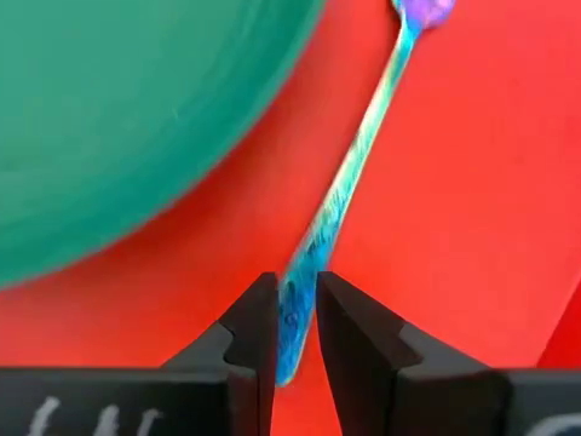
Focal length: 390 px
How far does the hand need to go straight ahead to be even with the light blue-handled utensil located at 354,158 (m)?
About 0.041 m
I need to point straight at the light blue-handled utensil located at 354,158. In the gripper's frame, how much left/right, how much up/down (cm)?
Right 2.4 cm, up 2.7 cm
